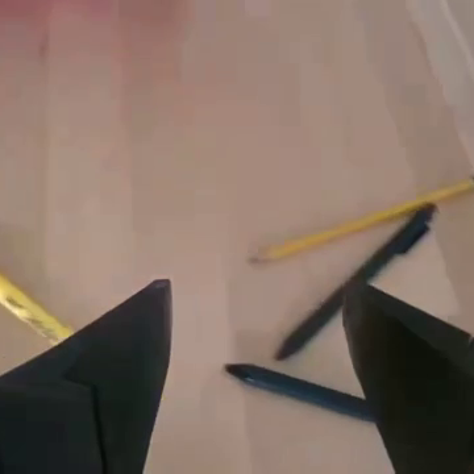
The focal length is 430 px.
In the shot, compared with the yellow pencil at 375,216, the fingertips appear lower.
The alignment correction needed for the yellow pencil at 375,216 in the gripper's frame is 89 mm right and 26 mm down.
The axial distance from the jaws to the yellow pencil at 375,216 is 155 mm.
